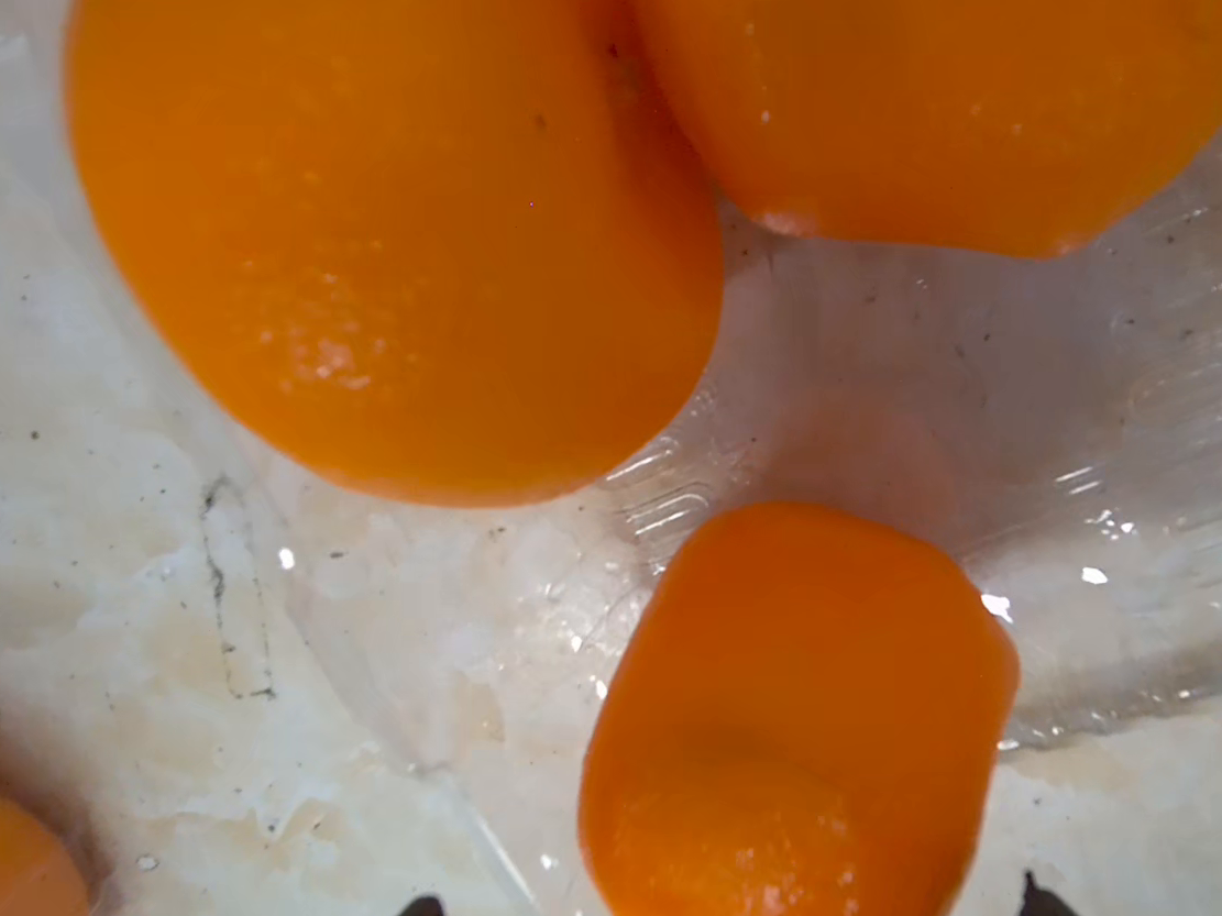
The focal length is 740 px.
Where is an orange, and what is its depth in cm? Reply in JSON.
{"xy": [810, 747], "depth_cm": 9.9}
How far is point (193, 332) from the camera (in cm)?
7.8
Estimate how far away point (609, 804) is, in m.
0.11
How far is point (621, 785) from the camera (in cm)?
10.5
